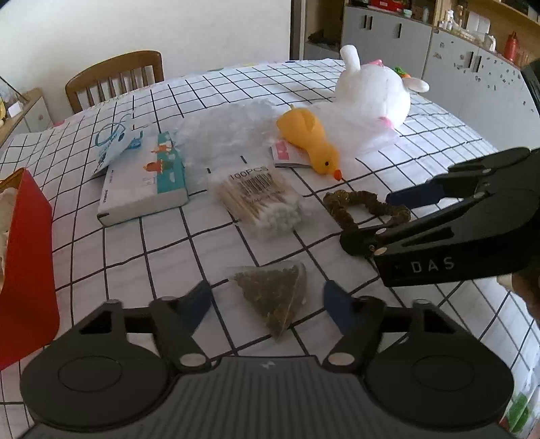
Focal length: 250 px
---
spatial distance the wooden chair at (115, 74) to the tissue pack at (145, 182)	94.5 cm
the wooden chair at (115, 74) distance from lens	75.1 cm
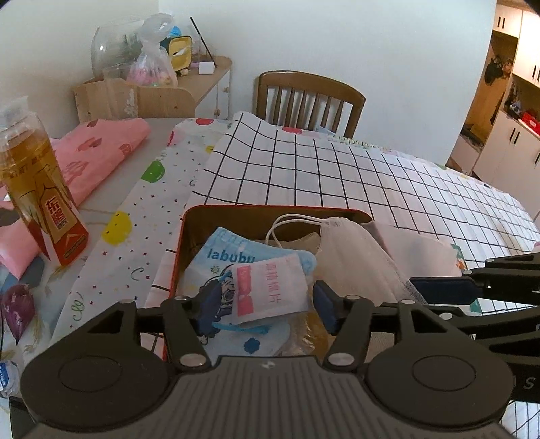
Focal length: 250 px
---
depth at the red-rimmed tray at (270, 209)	23.3 cm
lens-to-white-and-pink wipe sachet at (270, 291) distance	15.2 cm
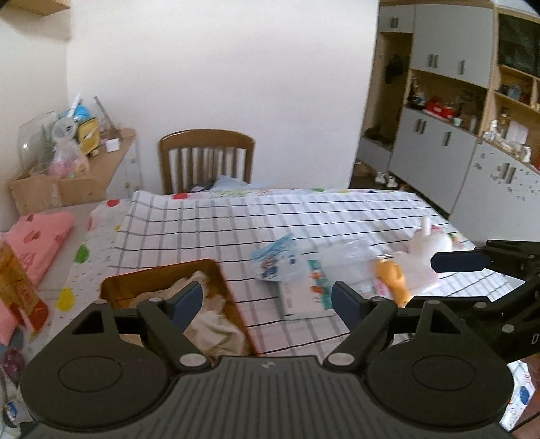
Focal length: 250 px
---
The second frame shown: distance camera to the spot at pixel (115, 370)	4.7 cm
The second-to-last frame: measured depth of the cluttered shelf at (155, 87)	46.2 cm
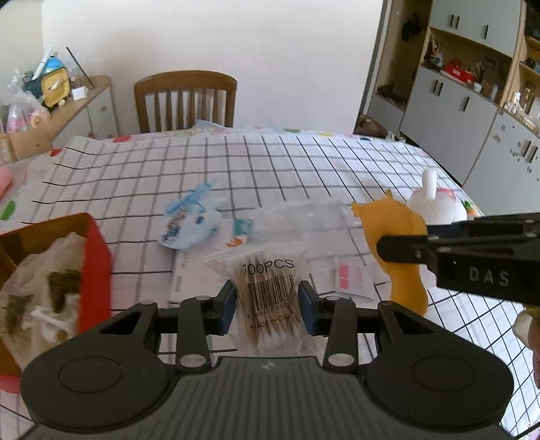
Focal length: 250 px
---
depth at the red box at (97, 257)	21.5 cm
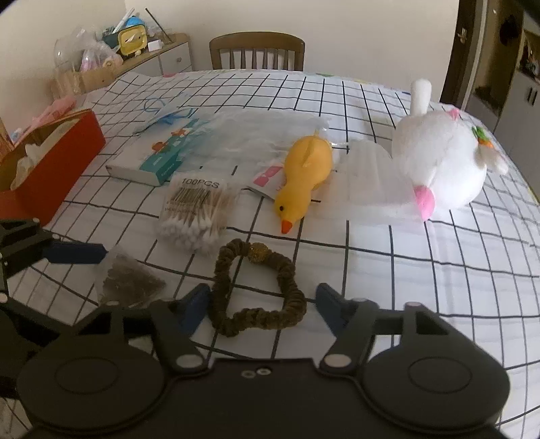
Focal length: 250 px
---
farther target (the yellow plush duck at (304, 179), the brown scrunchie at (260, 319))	The yellow plush duck
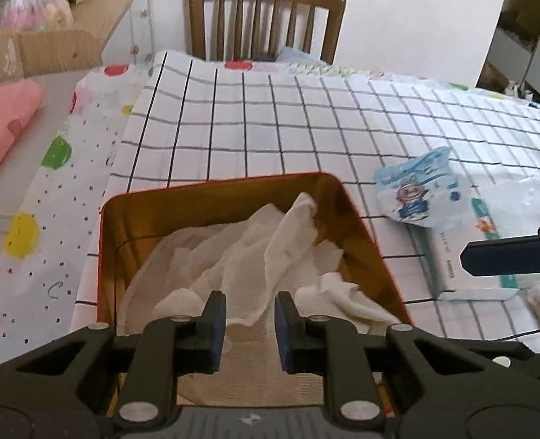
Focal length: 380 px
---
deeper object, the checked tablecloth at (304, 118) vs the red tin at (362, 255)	The checked tablecloth
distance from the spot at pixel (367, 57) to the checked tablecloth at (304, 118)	92.8 cm
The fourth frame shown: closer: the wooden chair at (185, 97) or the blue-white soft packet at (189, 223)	The blue-white soft packet
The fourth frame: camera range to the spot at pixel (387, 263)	17.5 cm
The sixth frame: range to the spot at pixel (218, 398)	20.5 cm
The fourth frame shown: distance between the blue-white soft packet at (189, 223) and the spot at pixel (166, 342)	12.6 cm
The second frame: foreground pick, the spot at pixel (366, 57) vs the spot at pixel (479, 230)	The spot at pixel (479, 230)
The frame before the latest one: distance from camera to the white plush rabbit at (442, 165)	17.0 cm
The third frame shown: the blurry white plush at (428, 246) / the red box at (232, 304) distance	39.4 cm
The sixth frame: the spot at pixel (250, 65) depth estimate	53.4 cm
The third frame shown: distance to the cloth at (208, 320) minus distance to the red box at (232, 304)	-4.6 cm
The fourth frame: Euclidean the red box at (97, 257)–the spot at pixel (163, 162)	23.6 cm
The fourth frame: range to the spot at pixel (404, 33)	195.6 cm
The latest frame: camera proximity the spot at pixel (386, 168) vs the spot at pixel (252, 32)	The spot at pixel (386, 168)
